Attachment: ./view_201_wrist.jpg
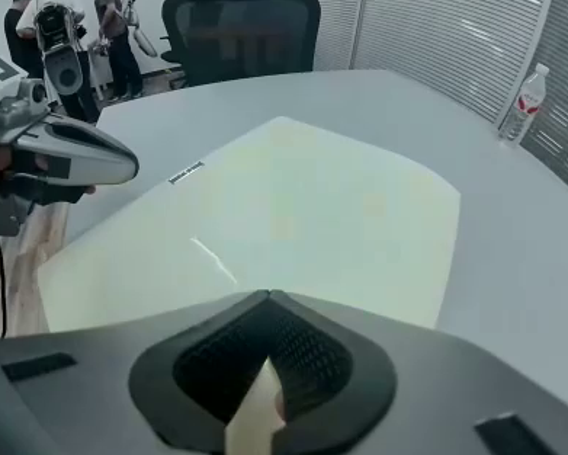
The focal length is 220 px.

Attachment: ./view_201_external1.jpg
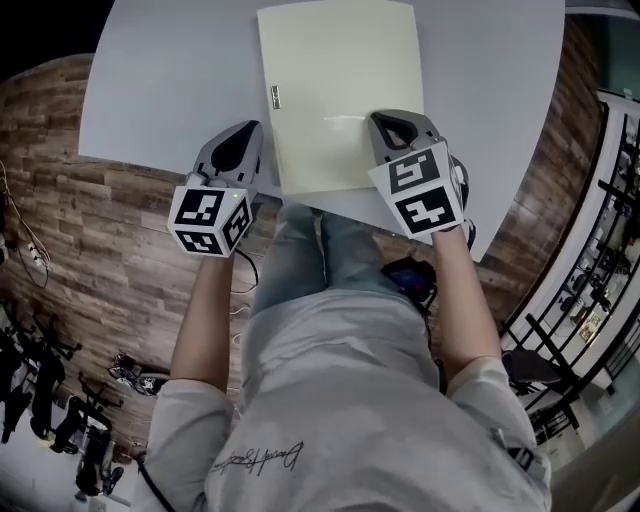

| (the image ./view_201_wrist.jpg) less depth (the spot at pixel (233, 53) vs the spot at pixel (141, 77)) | The spot at pixel (233, 53). |
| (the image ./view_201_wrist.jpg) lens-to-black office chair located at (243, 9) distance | 458 millimetres. |
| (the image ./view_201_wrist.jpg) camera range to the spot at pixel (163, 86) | 2226 millimetres. |
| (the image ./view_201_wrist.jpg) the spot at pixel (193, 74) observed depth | 537 millimetres. |
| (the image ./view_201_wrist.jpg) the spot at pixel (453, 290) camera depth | 204 millimetres. |
